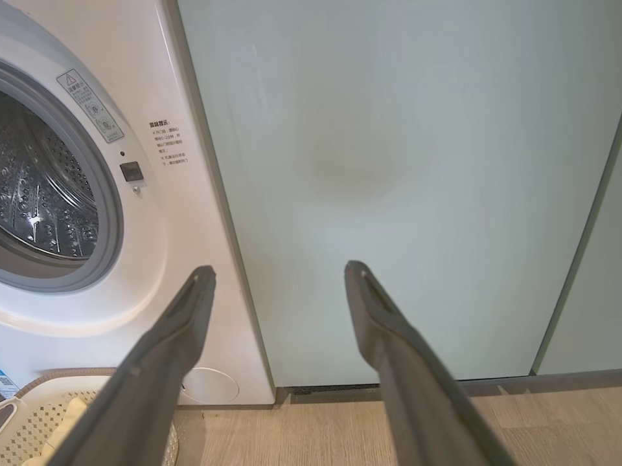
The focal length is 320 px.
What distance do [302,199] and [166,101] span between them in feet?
0.58

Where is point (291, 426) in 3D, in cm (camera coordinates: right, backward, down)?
(-3.5, -57.2, 35.3)

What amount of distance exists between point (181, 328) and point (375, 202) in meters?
0.32

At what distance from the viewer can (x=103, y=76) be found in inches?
11.48

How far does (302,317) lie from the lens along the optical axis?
1.523 ft

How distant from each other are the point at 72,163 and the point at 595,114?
61.7 centimetres

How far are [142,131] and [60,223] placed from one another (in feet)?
0.89

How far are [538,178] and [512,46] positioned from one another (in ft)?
0.48

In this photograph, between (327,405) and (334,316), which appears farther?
(327,405)

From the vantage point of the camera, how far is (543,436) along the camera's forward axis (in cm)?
54.0

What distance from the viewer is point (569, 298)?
1.517ft

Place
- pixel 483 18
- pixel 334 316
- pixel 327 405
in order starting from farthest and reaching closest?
pixel 327 405
pixel 334 316
pixel 483 18

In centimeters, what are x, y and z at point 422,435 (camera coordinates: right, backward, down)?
(2.1, -6.2, 3.9)

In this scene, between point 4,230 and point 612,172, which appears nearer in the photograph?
point 612,172

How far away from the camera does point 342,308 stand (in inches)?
18.04

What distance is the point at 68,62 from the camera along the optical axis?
297mm

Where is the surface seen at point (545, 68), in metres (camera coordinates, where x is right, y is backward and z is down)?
(0.225, -0.314, -0.158)

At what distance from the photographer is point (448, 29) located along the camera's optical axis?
29.3 centimetres

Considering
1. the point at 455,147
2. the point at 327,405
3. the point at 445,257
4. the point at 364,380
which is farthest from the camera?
the point at 327,405

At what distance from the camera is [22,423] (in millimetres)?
485

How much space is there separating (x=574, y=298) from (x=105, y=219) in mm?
648

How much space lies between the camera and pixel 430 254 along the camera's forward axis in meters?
0.41

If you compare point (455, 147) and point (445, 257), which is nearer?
point (455, 147)
